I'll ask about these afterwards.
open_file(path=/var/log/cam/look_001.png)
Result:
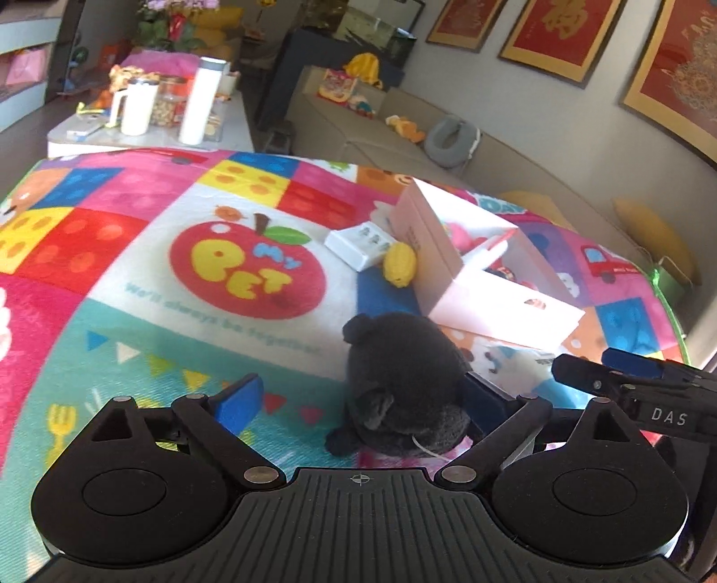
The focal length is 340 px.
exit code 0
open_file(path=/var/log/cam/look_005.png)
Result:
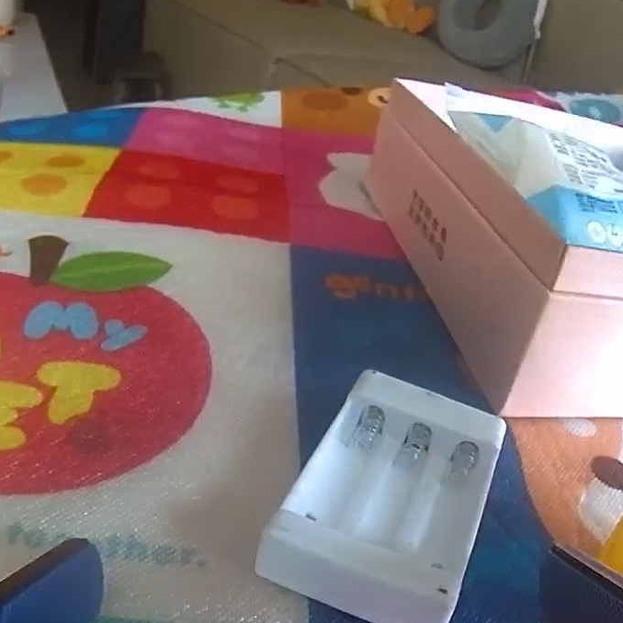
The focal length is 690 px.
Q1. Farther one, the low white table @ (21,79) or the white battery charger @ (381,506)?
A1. the low white table

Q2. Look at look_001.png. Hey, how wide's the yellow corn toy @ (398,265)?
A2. 3.6 cm

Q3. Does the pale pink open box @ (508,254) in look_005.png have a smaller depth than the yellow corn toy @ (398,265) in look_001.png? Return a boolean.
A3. true

